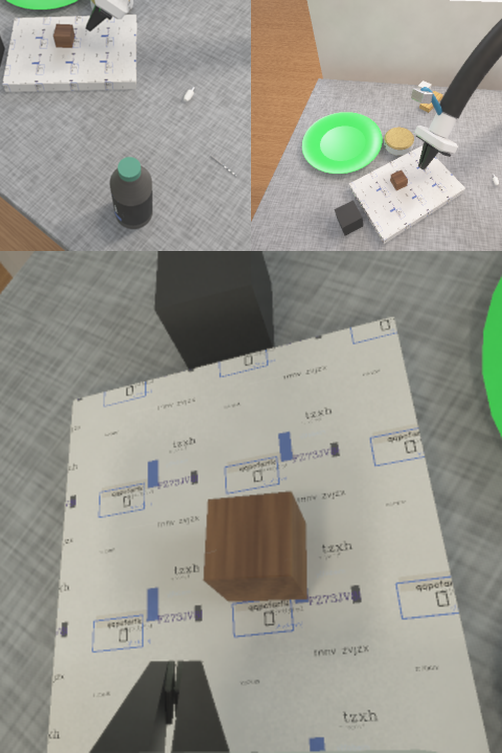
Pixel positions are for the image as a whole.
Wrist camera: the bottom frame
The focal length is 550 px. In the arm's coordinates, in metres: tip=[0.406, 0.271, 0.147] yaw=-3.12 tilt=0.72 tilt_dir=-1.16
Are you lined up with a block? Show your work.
Block: at (256, 548)
Going straight down, the gripper lands at: (229, 694)
Offset right in the picture ≈ 0.021 m
Offset up in the picture ≈ 0.045 m
Picture right, in the arm's axes = (cos(yaw), sin(yaw)) = (cos(-3.12), sin(-3.12)) = (-1.000, -0.022)
Picture up, in the arm's axes = (-sin(yaw), cos(yaw)) = (0.022, -1.000)
Move = offset right × picture right + offset up × picture up = 0.021 × (-1.000, -0.022) + 0.045 × (0.022, -1.000) = (-0.020, -0.045) m
Goal = tip + move = (0.406, 0.271) + (-0.020, -0.045) = (0.386, 0.226) m
Length of the move = √((-0.020)² + (-0.045)²) = 0.049 m
Lined up (within 0.02 m)? 0.049 ≥ 0.02, so no
